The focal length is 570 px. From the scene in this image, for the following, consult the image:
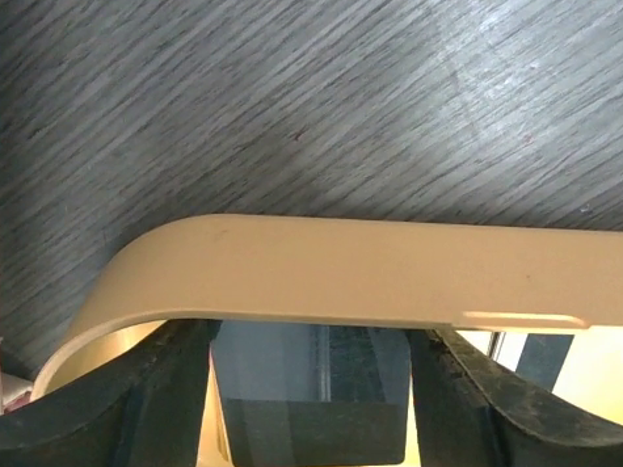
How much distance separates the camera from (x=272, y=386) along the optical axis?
0.158 meters

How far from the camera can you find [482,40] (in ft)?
0.385

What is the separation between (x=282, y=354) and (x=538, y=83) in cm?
9.0

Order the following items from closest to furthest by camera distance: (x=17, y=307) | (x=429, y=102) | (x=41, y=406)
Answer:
(x=41, y=406)
(x=429, y=102)
(x=17, y=307)

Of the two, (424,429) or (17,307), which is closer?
(424,429)

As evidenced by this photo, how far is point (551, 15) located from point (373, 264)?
6.2cm

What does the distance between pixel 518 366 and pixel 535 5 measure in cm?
9.4

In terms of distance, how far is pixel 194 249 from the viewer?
120mm

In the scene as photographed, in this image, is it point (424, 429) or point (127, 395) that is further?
point (424, 429)

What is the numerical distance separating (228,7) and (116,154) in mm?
42

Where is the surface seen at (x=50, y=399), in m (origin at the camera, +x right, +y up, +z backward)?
(-0.040, -0.025, -0.085)

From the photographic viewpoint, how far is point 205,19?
115mm

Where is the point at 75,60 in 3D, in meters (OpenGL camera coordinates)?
(-0.049, 0.036, -0.120)

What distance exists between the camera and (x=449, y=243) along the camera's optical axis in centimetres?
12.6

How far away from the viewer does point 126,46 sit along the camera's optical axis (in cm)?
11.8

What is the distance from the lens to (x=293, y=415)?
16.5 cm

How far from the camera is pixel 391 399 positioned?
0.161 m
